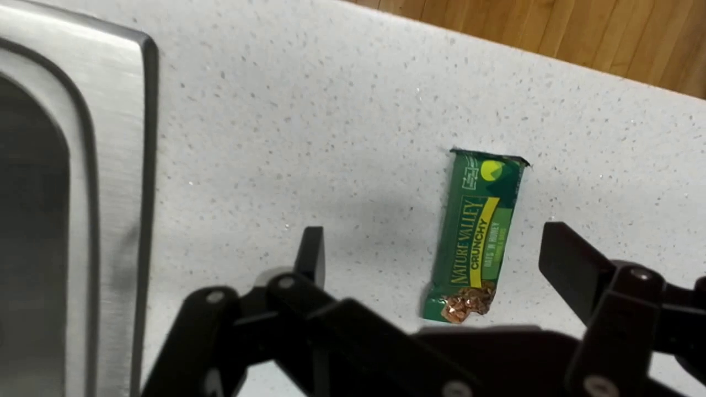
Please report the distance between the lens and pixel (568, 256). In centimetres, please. Approximately 14.1 cm.
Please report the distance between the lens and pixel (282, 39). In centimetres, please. Approximately 24.5 cm.
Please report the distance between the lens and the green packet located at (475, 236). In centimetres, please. Approximately 29.5 cm.
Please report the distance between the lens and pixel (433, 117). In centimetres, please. Approximately 27.4 cm.
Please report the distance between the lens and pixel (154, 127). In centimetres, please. Approximately 24.8 cm.
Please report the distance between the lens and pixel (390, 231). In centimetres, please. Approximately 29.4 cm.
